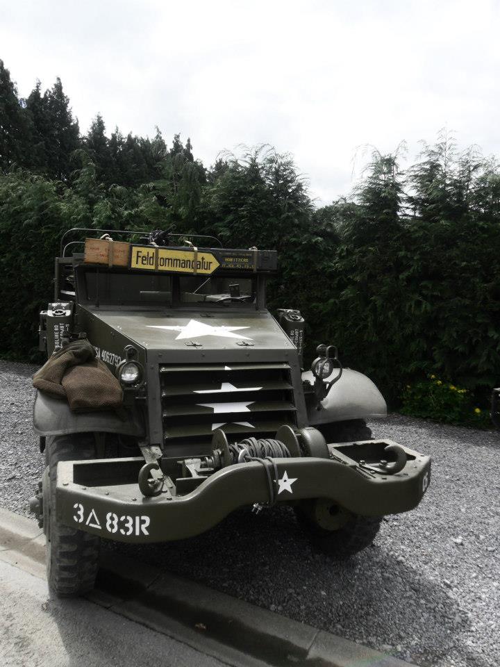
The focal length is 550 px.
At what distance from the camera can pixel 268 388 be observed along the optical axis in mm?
3455

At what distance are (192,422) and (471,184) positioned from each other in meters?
5.34

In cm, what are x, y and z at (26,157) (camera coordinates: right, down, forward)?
(-1169, -919, 2872)

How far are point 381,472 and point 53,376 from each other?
1.98 metres

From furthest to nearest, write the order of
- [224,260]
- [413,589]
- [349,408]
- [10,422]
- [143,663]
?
[10,422] > [224,260] > [349,408] > [413,589] > [143,663]

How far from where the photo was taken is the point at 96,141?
3509 centimetres

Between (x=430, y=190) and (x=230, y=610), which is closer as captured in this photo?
(x=230, y=610)

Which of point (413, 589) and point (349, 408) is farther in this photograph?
point (349, 408)

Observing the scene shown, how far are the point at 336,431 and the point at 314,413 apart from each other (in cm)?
37

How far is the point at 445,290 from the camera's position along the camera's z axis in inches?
271

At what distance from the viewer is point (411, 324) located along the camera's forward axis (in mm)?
7000

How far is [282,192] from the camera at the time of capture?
8.07 meters

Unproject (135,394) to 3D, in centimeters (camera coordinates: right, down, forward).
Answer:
(-68, 36, 326)

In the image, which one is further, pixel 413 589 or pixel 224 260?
pixel 224 260

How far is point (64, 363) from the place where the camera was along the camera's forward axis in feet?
11.0

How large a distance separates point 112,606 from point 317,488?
1347 millimetres

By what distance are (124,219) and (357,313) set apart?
4.57 m

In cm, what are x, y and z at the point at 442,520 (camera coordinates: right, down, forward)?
(144, 140, 412)

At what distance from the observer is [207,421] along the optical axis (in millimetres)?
3318

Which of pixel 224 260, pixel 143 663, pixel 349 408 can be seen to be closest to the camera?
pixel 143 663

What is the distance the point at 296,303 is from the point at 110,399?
5035 mm

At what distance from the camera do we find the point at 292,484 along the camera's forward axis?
98.8 inches

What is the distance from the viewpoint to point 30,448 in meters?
5.53
